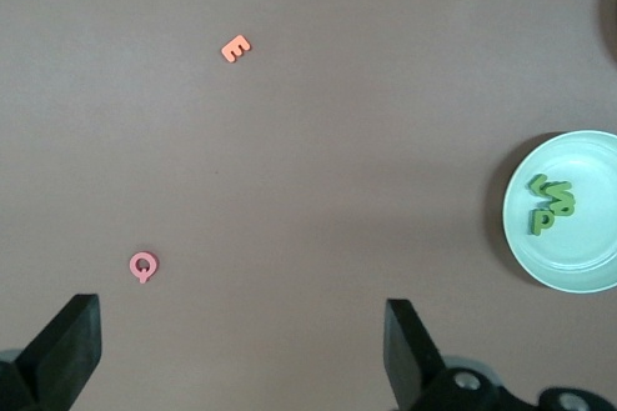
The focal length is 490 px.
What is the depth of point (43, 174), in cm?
60.2
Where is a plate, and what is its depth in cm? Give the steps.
Position in the image: (592, 249)
Edge pixels: (585, 131), (585, 291)
Size in the image = 291 - 131 = 160 px
True size: about 19.7 cm
Distance from the camera = focal length * true size / size in the image = 490 * 19.7 / 160 = 60.3 cm
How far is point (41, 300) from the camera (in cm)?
61.1
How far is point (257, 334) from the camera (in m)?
0.614
